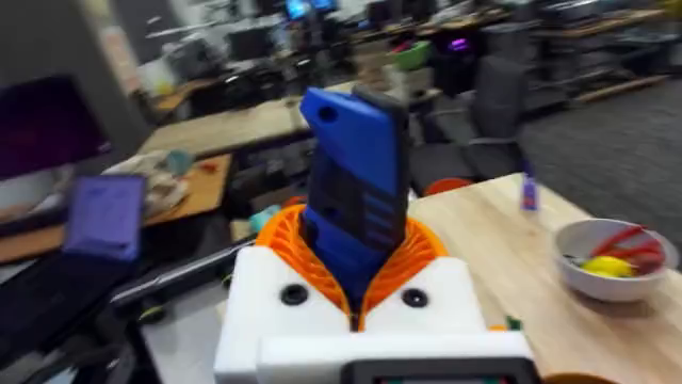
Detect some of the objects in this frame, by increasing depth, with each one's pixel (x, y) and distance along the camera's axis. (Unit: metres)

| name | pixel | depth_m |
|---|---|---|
| yellow toy fruit | [605, 266] | 0.563 |
| white bowl | [578, 239] | 0.642 |
| laptop | [49, 299] | 0.803 |
| computer monitor | [46, 123] | 1.560 |
| black office chair | [494, 112] | 1.663 |
| green bin | [415, 58] | 2.009 |
| computer monitor | [254, 43] | 3.450 |

